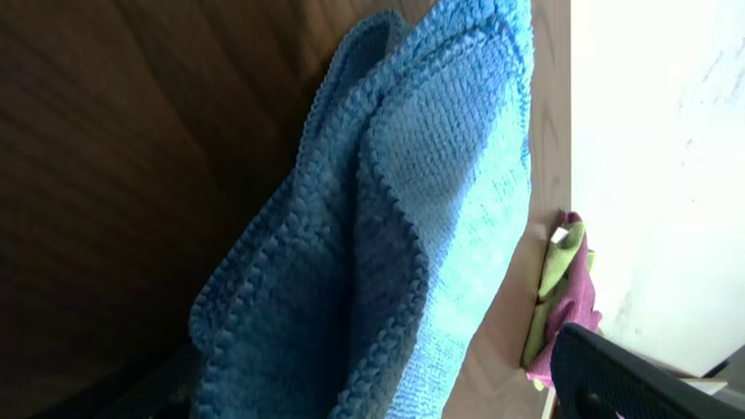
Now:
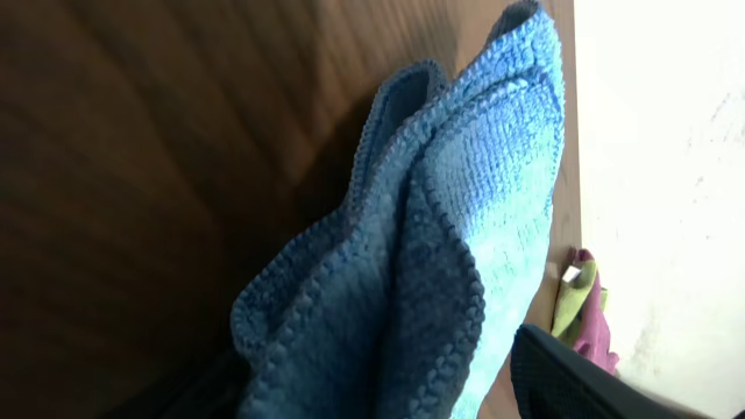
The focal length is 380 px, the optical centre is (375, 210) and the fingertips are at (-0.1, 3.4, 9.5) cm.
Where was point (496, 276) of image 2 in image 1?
[474, 228]
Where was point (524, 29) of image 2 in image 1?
out of view
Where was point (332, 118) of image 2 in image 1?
[318, 56]
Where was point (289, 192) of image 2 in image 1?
[276, 130]
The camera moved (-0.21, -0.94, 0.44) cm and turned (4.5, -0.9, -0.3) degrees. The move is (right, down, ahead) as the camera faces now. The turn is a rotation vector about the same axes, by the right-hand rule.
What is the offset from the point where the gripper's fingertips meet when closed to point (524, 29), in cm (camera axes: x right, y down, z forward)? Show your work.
In image 1: out of view, so can't triangulate
Estimated depth ≈ 8.7 cm
Right of the camera = (x - centre x) × depth / focal length = (524 - 375) × 8.7 / 380 = 3.4 cm
Down from the camera = (y - centre y) × depth / focal length = (29 - 210) × 8.7 / 380 = -4.1 cm
From the fingertips = (right, down, depth) - fingertips = (3.4, -4.1, 8.7) - (-0.1, 3.4, 9.5) = (3.5, -7.5, -0.8) cm
Would closing now pinch that exact spot? no
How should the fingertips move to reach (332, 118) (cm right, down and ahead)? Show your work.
In image 1: (318, 56)
Lens distortion: small
With the camera's turn undone = (318, 56) rotated by (-4.5, 0.9, 0.3) degrees = (326, 90)
Shift in y = 90 - 118 = -28 px
Pixels from centre = 90 - 210 = -120 px
Depth = (focal length × move down - pixels from centre × move ahead) / shift = (380 × (-0.94) - (-120) × 0.44) / (-28) = (-357.2 - (-52.8)) / (-28) = -304.4 / (-28) = 10.9 cm
Right of the camera = (x - centre x) × depth / focal length = (332 - 375) × 10.9 / 380 = -1.2 cm
Down from the camera = (y - centre y) × depth / focal length = (118 - 210) × 10.9 / 380 = -2.6 cm
From the fingertips = (right, down, depth) - fingertips = (-1.2, -2.6, 10.9) - (-0.1, 3.4, 9.5) = (-1.1, -6.0, 1.4) cm
Would closing now pinch that exact spot? no
